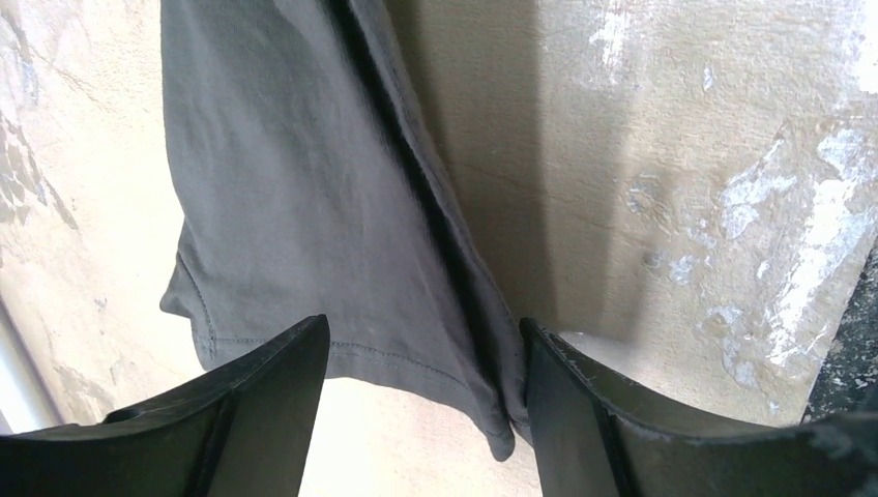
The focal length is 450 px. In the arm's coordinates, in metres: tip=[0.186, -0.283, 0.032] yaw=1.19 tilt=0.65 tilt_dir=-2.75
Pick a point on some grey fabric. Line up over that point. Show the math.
Grey fabric: at (324, 233)
Going straight down, the gripper lands at: (438, 309)
Offset right in the picture ≈ -0.051 m
Offset up in the picture ≈ 0.018 m
Picture right, in the arm's axes = (cos(yaw), sin(yaw)) = (cos(1.19), sin(1.19)) = (0.372, 0.928)
Picture up, in the arm's axes = (-sin(yaw), cos(yaw)) = (-0.928, 0.372)
Move = offset right · picture right + offset up · picture up = -0.051 · (0.372, 0.928) + 0.018 · (-0.928, 0.372) = (-0.036, -0.041) m
New position = tip + move = (0.186, -0.283) + (-0.036, -0.041) = (0.150, -0.324) m
Length of the move = √((-0.036)² + (-0.041)²) = 0.055 m
Lined up already (within 0.02 m)? 0.055 ≥ 0.02, so no
